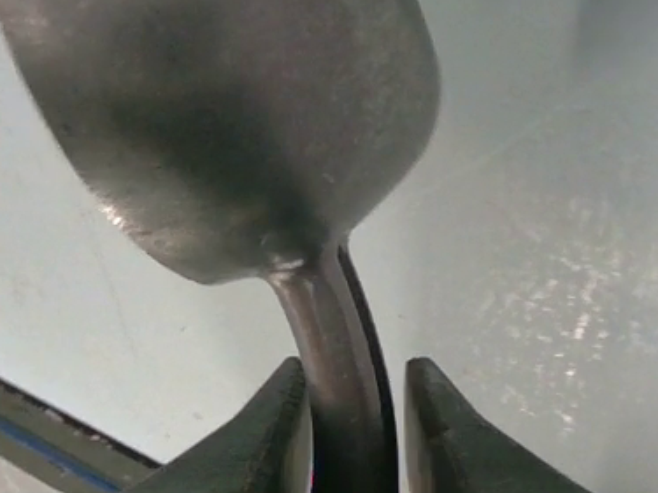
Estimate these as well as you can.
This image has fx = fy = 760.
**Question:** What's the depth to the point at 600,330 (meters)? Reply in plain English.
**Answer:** From where the picture was taken, the point at 600,330 is about 0.181 meters away.

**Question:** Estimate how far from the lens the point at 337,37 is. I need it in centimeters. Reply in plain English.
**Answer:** From the lens, the point at 337,37 is about 10.4 centimeters away.

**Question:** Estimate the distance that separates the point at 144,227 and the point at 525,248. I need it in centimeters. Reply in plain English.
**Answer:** Straight-line distance, the point at 144,227 to the point at 525,248: 9.7 centimeters.

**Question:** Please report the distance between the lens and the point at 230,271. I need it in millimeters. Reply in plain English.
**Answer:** In camera coordinates, the point at 230,271 has a depth of 121 millimeters.

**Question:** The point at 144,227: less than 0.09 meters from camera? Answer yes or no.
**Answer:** No.

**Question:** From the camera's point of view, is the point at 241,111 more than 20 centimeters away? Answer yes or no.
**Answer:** No.

